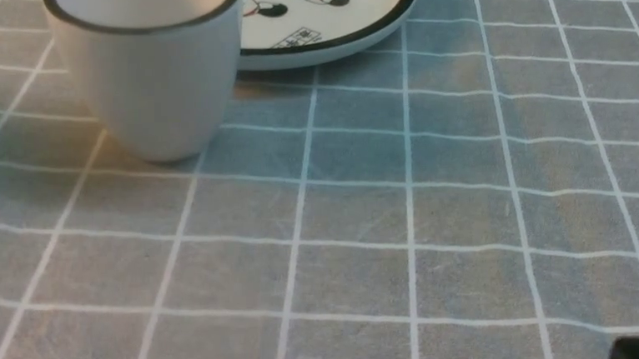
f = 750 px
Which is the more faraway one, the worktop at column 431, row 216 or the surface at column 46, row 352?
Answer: I think the worktop at column 431, row 216.
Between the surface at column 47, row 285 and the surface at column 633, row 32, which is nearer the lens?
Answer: The surface at column 47, row 285.
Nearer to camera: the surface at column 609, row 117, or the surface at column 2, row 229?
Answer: The closer one is the surface at column 2, row 229.
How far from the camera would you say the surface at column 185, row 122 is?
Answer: 0.326 m or so.
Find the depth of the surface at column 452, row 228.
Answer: The surface at column 452, row 228 sits about 0.306 m away.
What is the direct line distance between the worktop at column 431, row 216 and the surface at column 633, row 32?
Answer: Somewhere around 0.203 m.
